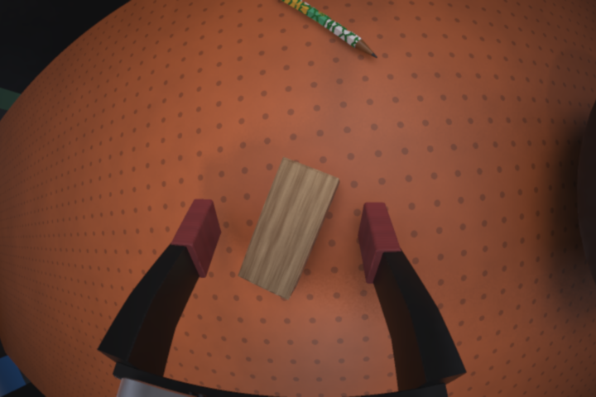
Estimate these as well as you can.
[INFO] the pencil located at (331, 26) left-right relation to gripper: Right.
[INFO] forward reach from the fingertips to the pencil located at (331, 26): 79 mm.
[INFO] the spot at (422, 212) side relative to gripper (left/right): Right.
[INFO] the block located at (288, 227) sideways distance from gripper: Right by 1 mm.
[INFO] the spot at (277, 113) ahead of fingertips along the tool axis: 53 mm.
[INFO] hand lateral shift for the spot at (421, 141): Right by 77 mm.
